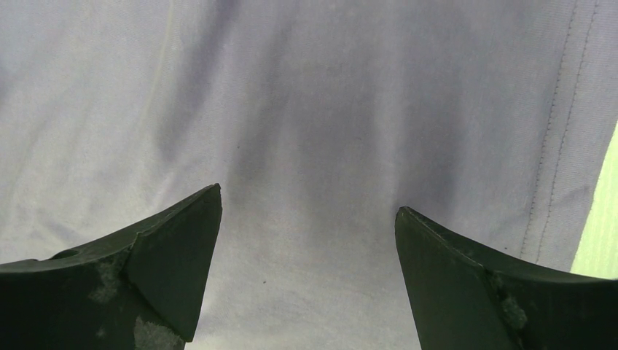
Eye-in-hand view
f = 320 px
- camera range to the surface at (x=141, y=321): 3.3 in
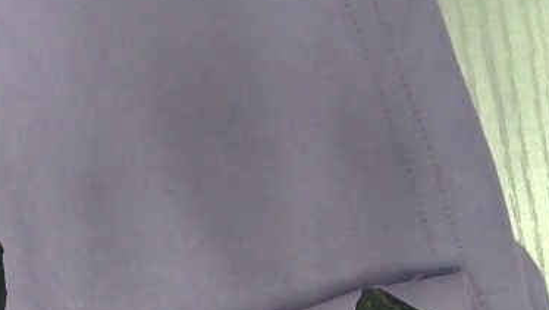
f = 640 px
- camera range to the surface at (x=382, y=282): 7.4 in
